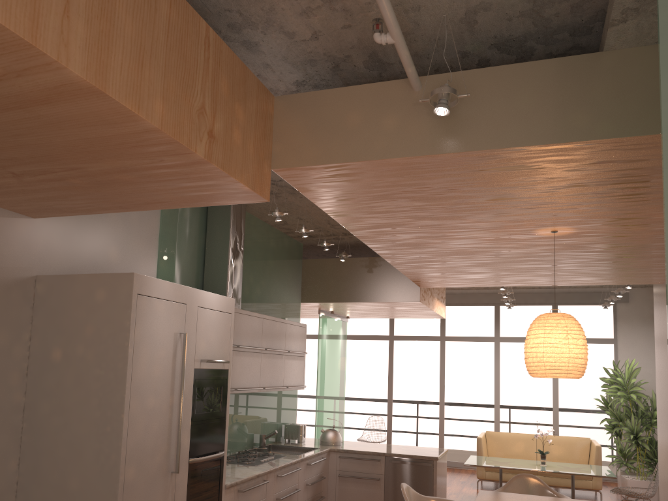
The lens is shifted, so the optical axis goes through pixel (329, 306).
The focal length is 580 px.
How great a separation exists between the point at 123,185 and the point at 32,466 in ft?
5.84

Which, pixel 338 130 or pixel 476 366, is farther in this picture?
pixel 476 366

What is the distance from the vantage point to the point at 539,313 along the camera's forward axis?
1068 cm

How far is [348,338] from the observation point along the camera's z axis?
38.9 feet

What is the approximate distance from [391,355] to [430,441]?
1.82 m

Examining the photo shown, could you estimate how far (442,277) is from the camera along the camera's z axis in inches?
244

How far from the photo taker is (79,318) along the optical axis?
11.1 feet

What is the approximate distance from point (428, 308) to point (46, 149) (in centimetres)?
585

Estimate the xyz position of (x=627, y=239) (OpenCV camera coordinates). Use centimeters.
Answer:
(219, -49, 423)

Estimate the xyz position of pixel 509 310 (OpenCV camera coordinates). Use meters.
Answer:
(3.38, 0.08, 10.86)

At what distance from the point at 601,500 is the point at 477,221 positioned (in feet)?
20.9

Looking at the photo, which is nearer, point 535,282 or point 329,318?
point 535,282

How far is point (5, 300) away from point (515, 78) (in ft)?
9.76

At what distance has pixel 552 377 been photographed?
12.6ft

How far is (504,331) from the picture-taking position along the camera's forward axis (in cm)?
1085

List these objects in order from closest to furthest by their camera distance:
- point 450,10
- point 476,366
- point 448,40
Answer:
point 450,10 → point 448,40 → point 476,366

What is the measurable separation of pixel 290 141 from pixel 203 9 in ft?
2.35

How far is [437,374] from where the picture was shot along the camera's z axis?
36.6ft

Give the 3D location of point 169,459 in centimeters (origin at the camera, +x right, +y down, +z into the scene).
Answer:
(-100, 96, 359)

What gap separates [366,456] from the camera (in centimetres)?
626

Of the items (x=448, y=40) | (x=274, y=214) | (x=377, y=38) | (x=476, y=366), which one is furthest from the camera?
(x=476, y=366)

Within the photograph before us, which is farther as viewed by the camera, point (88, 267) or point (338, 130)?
point (88, 267)

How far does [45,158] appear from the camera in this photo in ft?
8.07
